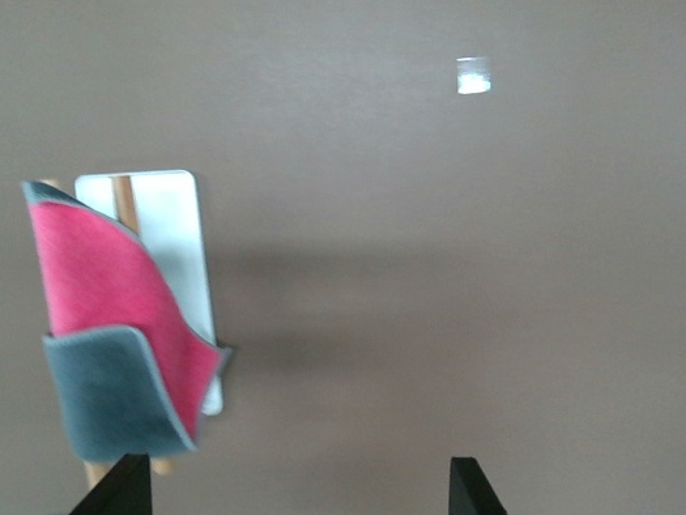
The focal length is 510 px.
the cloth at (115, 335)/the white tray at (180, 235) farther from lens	white tray
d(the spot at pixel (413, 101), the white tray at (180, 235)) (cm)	24.6
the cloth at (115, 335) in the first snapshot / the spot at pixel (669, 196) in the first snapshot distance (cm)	50.9
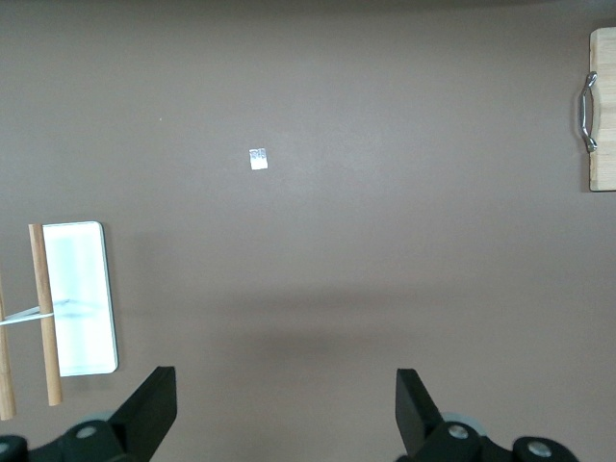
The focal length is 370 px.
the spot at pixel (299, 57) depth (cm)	56.1
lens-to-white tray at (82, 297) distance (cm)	58.5
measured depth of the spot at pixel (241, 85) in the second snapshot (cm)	56.4
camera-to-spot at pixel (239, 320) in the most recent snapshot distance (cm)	58.7
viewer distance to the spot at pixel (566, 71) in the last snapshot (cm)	55.9
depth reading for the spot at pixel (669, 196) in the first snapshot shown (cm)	49.1
